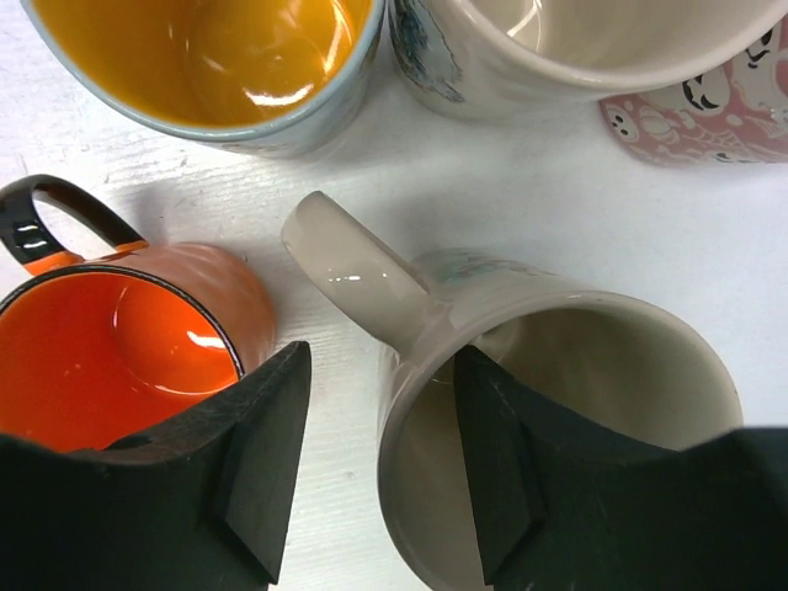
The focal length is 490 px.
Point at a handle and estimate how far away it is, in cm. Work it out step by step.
Pixel: (357, 271)
Endpoints: (291, 214), (420, 327)
Size in the image = sqrt((420 - 291)^2 + (327 - 214)^2) = 171 px
Physical size: about 4.6 cm
Depth = focal length * physical size / size in the image = 490 * 4.6 / 171 = 13.2 cm
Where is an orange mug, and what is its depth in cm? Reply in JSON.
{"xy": [116, 341], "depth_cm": 22.8}
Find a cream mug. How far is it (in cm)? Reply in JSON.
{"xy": [606, 353], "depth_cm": 16.5}
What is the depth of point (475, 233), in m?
0.241
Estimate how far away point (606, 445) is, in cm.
7.2
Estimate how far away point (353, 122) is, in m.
0.225
